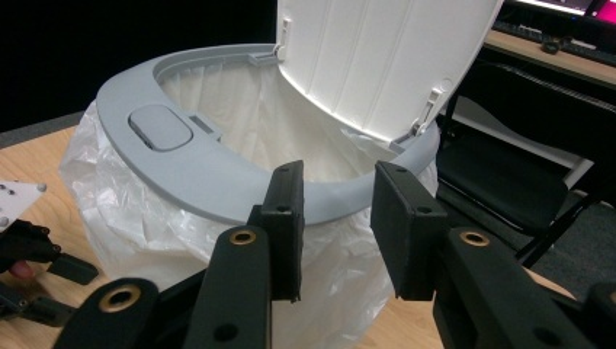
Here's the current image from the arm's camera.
1. In this picture, how far from the camera is point x=564, y=61, in cm? Just the number.
108.0
2. How much distance separates the camera from point x=34, y=154, in cm? Just the number.
47.0
3. Please report the distance between the lens and point x=334, y=294. Give it in cm. Just the number.
16.6
4. What's the depth to point x=86, y=188, in cm? Just the number.
19.1
5. Depth to point x=573, y=262, please. Give it in cm. Just the number.
141.3
6. Give me the depth of point x=99, y=57. Give it in cm. Just the number.
127.0
